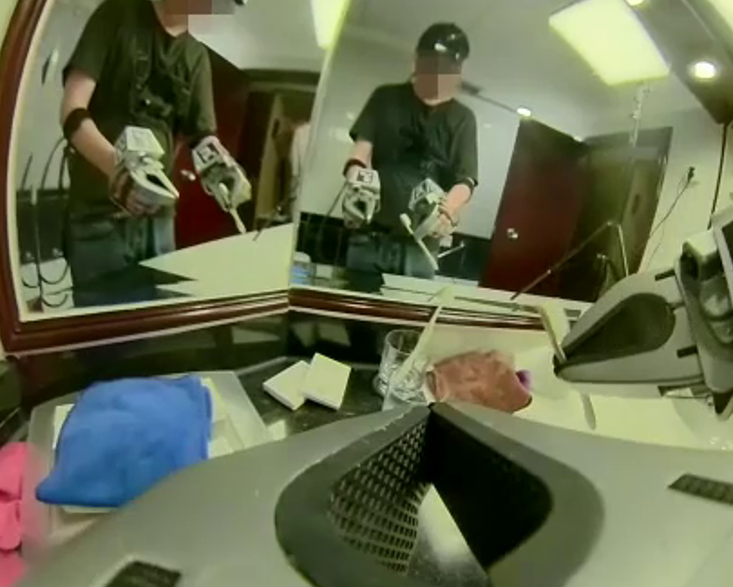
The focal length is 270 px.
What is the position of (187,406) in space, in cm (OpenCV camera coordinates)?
(-18.8, 11.7, 26.1)

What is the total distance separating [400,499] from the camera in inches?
3.38

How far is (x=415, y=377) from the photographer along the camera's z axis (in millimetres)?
437

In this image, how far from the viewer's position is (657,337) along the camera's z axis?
4.50 inches

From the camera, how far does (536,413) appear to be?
40.8 centimetres

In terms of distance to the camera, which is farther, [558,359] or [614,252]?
[614,252]

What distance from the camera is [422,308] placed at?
0.469 meters

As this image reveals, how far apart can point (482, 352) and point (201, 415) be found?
0.462 metres

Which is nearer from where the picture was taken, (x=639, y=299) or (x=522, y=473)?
(x=522, y=473)

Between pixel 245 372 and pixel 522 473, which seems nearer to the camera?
pixel 522 473

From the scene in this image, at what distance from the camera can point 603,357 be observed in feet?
0.457

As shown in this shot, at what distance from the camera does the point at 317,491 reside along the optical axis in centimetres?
5.9

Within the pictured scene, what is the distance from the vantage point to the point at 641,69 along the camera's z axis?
18.31 inches

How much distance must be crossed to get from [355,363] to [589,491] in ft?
1.550

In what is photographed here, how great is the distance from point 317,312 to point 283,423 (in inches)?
6.97

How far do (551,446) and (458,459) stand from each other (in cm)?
3.3

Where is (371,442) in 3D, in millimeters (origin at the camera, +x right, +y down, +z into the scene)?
(0, 47, 82)

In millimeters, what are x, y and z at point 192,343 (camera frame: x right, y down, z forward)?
(-241, 70, 361)

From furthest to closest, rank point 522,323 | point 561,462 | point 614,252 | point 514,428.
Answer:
point 614,252
point 522,323
point 514,428
point 561,462

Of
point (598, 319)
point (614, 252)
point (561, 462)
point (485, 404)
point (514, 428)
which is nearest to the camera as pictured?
point (561, 462)

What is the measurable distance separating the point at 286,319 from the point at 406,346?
203 mm

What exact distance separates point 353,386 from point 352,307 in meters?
0.131

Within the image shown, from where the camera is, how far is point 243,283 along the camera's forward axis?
0.389 meters
